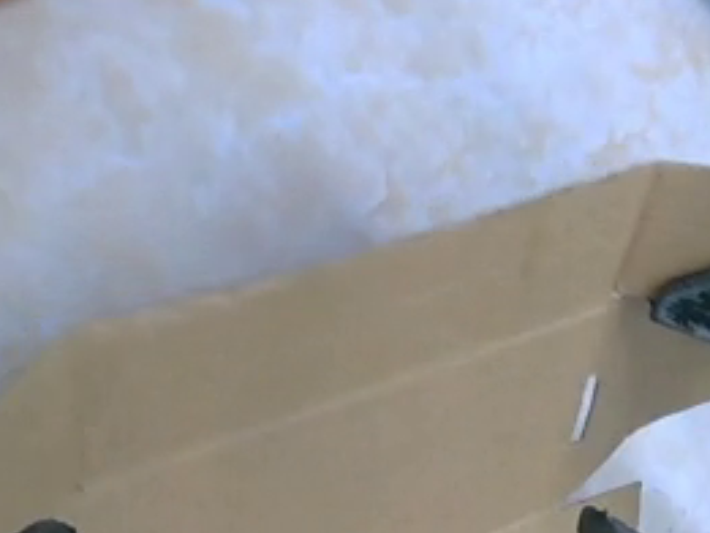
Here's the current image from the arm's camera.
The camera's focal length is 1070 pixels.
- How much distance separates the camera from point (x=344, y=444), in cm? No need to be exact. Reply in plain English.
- Point (x=344, y=444) appears at a camera distance of 29 cm.
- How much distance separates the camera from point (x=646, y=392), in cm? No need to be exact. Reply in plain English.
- Point (x=646, y=392) appears at a camera distance of 36 cm.
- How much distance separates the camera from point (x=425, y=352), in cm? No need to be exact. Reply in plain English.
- Point (x=425, y=352) appears at a camera distance of 29 cm.
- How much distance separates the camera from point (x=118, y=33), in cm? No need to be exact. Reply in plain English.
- Point (x=118, y=33) appears at a camera distance of 43 cm.
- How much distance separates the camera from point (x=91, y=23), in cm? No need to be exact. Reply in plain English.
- Point (x=91, y=23) appears at a camera distance of 42 cm.
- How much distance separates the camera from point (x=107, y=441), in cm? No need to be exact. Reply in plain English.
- Point (x=107, y=441) appears at a camera distance of 24 cm.
